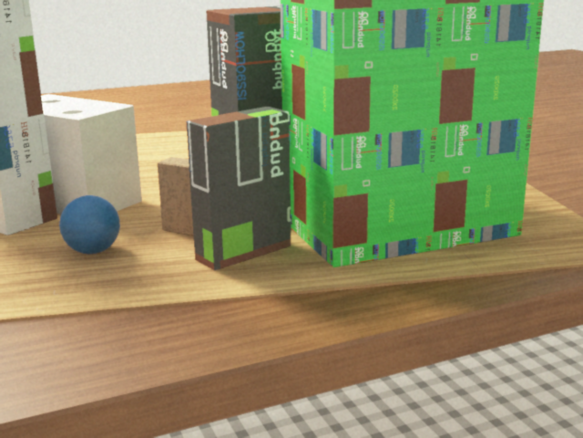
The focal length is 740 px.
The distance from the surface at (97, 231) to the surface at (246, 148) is 11.4 cm.
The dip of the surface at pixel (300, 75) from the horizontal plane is 90 deg.
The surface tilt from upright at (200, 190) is 0 deg.
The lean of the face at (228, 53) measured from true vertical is 0 deg.
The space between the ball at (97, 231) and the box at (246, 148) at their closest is 5.5 cm.
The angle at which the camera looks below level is 20 deg.
